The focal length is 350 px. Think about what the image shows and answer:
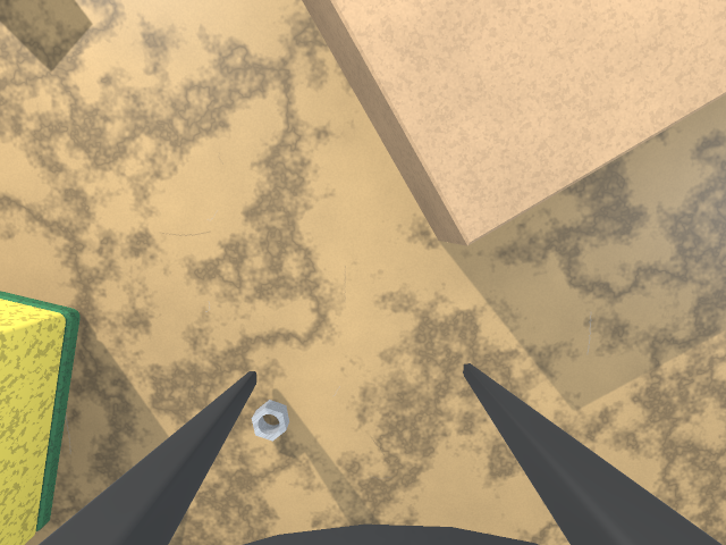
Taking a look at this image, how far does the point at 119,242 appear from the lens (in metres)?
0.138

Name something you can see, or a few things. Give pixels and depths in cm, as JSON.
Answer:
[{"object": "nut", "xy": [266, 427], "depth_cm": 14.6}]

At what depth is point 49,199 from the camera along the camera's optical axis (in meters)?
0.136

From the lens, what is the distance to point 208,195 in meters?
0.136

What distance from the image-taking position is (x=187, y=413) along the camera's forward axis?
0.485ft

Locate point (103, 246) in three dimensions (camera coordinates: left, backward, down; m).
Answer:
(0.103, -0.139, -0.010)

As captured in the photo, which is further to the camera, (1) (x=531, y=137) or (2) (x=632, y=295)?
(2) (x=632, y=295)

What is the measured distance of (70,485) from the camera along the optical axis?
15.2 centimetres

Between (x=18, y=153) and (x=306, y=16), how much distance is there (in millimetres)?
122

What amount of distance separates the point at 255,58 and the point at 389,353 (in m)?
0.125

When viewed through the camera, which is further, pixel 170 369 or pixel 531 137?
pixel 170 369

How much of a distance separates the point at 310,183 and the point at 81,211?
9.1 centimetres

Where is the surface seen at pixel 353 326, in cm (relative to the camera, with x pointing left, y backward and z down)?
(0.4, -14.3, 2.2)

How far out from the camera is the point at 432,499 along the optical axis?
0.503 ft

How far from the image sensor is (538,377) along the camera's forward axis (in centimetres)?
14.6

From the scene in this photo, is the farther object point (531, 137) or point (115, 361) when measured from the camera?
point (115, 361)

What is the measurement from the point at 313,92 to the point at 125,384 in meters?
0.141

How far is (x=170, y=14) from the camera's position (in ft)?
0.418
